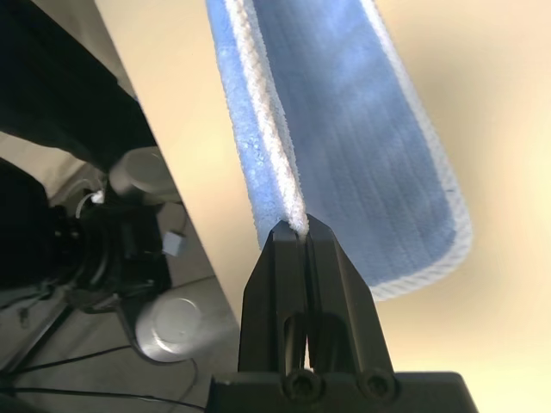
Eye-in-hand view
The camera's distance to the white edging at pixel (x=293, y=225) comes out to 116 mm.
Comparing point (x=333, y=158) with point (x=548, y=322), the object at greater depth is point (x=333, y=158).
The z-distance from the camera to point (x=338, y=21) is 231 mm.
